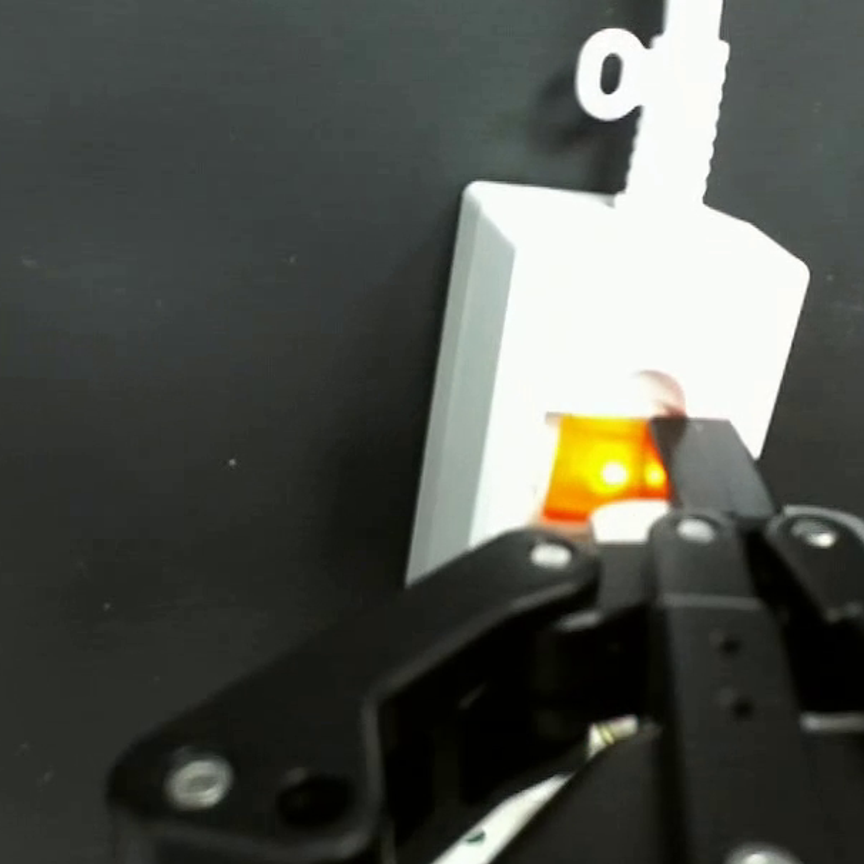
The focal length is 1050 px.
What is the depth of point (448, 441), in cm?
18.8
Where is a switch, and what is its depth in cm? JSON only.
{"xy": [602, 469], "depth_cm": 17.1}
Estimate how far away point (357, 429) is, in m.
0.199
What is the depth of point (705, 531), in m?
0.128
